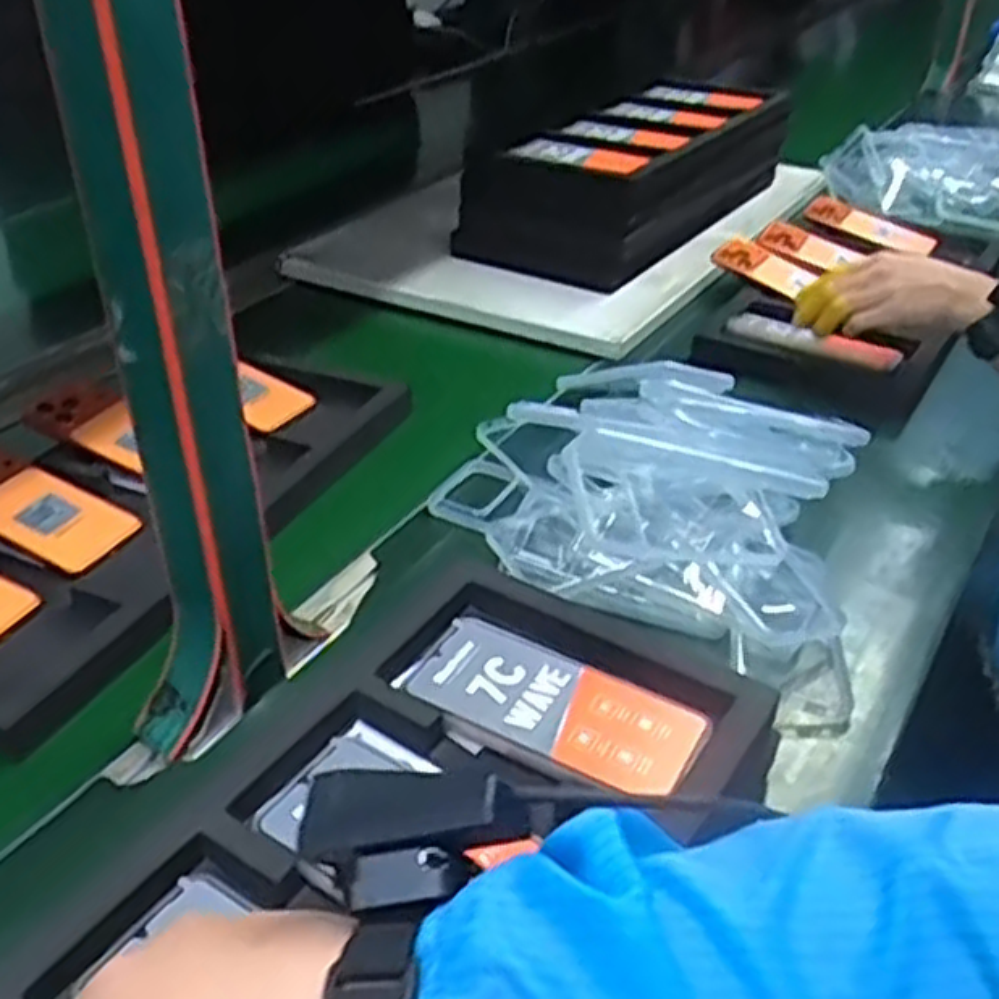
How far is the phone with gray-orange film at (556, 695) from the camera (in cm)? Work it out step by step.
Edges: (422, 656), (688, 769)
Physical span ≈ 16.3 cm
Apparent span = √((688 - 422)² + (769 - 656)²) = 289 px
Focal length ≈ 1060 px
Depth = focal length × physical span / apparent span = 1060 × 16.3 / 289 = 59.8 cm
